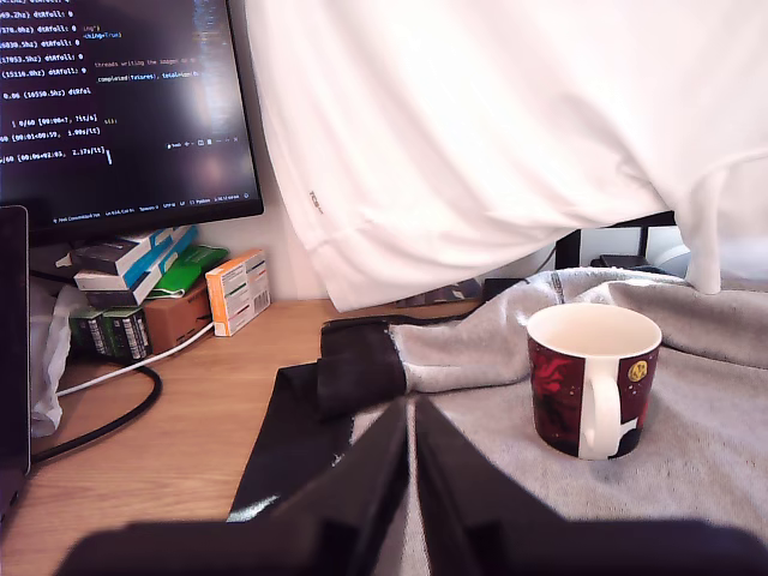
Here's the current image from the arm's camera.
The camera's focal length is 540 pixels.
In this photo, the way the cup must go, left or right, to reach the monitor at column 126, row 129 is left.
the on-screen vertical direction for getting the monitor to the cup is down
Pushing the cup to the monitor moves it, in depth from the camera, farther
